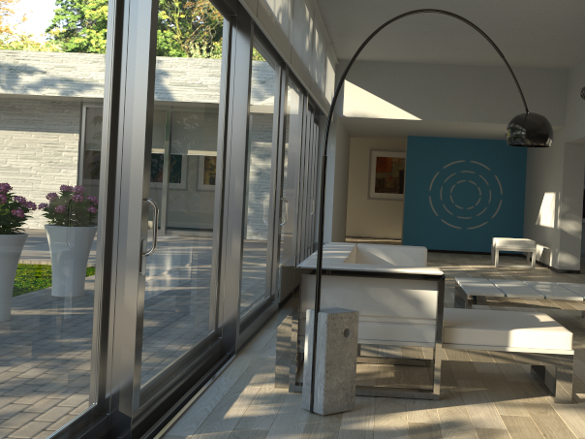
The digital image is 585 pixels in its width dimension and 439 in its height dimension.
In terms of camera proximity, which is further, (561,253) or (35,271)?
(561,253)

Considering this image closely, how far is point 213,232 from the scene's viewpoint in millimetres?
5173

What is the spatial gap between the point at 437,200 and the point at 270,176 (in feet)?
32.0

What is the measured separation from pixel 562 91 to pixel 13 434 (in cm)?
1126

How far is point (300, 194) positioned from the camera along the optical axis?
29.8ft

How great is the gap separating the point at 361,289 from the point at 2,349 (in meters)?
2.22

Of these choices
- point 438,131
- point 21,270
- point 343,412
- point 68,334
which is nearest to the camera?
point 21,270

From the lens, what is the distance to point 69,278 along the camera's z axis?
3126 mm

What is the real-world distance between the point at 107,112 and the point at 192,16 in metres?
1.12

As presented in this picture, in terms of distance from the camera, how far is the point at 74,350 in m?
3.22

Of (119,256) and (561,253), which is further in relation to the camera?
(561,253)

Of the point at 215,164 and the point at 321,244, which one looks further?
the point at 215,164

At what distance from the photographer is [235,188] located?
536cm

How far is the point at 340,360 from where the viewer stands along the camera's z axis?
13.3 feet

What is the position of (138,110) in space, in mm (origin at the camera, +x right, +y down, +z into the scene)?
(-613, -436, 3492)

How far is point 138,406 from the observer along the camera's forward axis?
3.62m

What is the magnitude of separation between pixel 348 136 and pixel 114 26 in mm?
13356

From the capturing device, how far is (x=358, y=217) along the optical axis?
20.2 m

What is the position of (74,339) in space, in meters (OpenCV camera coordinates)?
(-0.79, 0.43, 3.21)

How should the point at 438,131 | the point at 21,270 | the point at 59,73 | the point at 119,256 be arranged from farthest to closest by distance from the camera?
the point at 438,131 → the point at 119,256 → the point at 59,73 → the point at 21,270

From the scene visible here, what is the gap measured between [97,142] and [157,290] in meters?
0.90

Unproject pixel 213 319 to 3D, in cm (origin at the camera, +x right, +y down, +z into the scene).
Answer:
(-48, 61, 532)

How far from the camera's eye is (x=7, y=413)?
8.80ft
